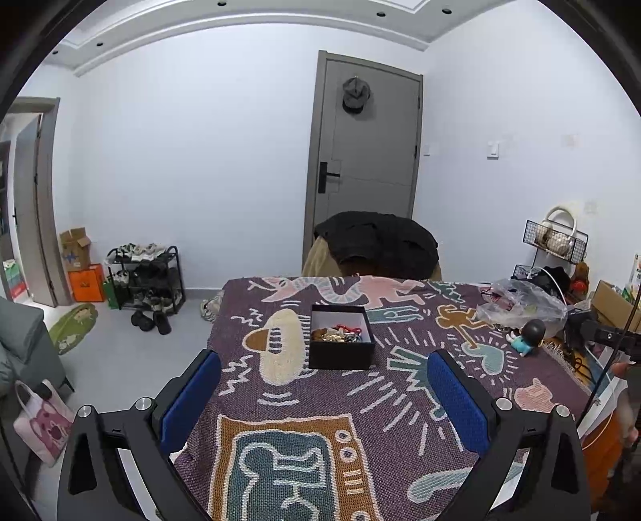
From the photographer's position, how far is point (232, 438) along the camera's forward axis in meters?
0.245

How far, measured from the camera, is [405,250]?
88.7 centimetres

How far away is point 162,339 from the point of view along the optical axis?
140.6 cm

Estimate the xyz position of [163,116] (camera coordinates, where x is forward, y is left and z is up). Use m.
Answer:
(1.269, 1.203, 1.222)

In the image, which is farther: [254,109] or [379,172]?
[379,172]

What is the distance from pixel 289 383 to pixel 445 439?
0.250 m

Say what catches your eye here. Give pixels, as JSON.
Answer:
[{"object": "open black box", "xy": [341, 338]}]

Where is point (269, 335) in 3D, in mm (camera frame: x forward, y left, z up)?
(462, 102, -110)

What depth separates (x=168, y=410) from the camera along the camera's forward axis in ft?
0.208

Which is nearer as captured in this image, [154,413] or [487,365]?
[154,413]

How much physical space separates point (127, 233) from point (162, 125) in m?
0.931

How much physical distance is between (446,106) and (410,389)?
182.9 centimetres

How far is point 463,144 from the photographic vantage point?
3.951 ft

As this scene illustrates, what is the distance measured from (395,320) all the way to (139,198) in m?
2.017

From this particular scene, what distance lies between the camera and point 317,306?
469 mm

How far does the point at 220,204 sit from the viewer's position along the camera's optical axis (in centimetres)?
166.8

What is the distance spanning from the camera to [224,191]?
1634 mm

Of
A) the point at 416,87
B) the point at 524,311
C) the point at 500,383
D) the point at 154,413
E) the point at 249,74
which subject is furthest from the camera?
the point at 416,87
